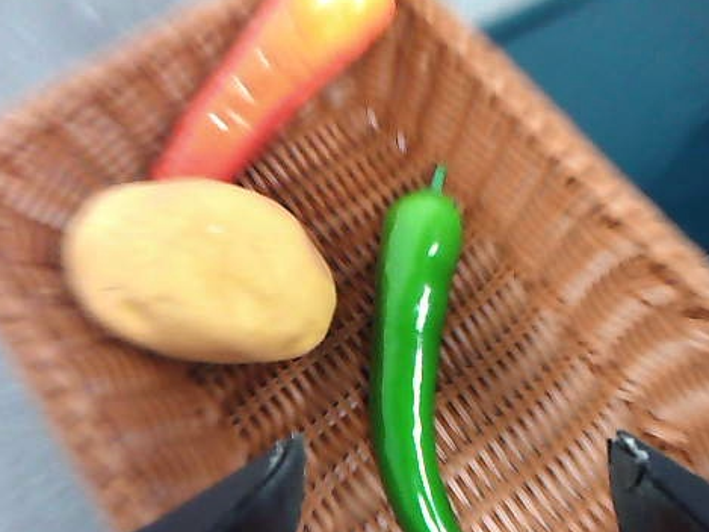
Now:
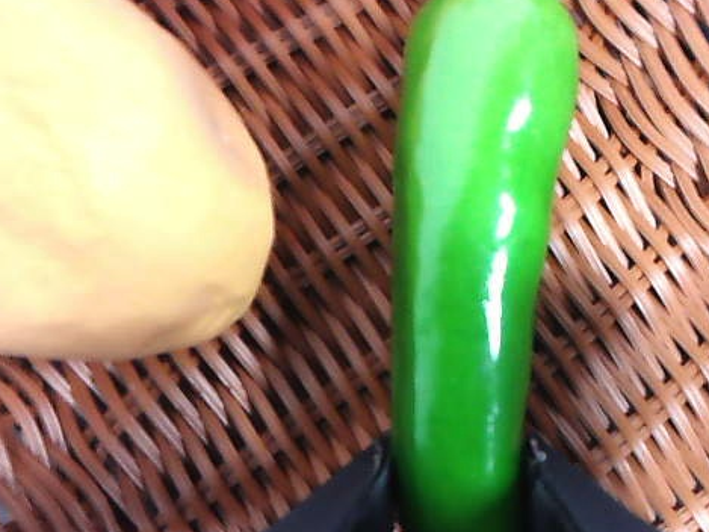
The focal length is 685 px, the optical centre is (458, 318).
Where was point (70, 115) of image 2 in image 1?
[263, 249]
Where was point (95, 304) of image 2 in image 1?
[267, 326]
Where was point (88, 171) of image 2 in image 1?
[269, 270]
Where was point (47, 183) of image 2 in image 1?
[254, 275]
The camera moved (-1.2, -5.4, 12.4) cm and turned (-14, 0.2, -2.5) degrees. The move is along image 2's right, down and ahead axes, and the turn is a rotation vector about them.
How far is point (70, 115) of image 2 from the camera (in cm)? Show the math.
In image 1: (263, 249)
Lens distortion: small
Corrected for the turn = (263, 249) rotated by (14, -0.2, 2.5) degrees = (256, 63)
Parallax in x = 256 - 70 = 186 px
Pixels from centre = 256 - 458 = -202 px
Depth = (focal length * move right - pixels from centre * move ahead) / parallax = (685 * (-1.2) - (-202) * 12.4) / 186 = (-822 - (-2504.8)) / 186 = 1682.8 / 186 = 9.0 cm
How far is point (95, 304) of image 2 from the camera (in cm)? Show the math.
In image 1: (267, 326)
Lens distortion: small
Corrected for the turn = (267, 326) rotated by (14, -0.2, 2.5) degrees = (262, 147)
Parallax in x = 262 - 95 = 167 px
Pixels from centre = 262 - 458 = -196 px
Depth = (focal length * move right - pixels from centre * move ahead) / parallax = (685 * (-1.2) - (-196) * 12.4) / 167 = (-822 - (-2430.4)) / 167 = 1608.4 / 167 = 9.6 cm
